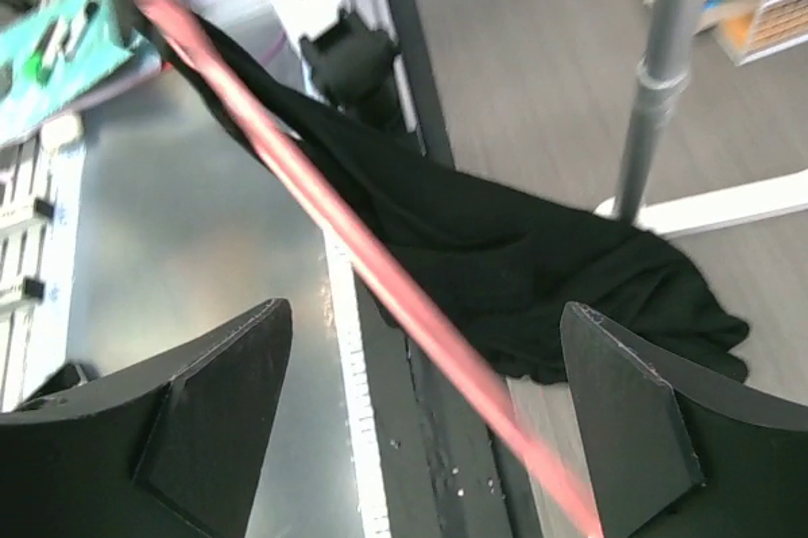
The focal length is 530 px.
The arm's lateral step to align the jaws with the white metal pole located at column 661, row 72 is 0.121 metres right.
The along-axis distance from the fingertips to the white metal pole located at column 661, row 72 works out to 0.162 metres.
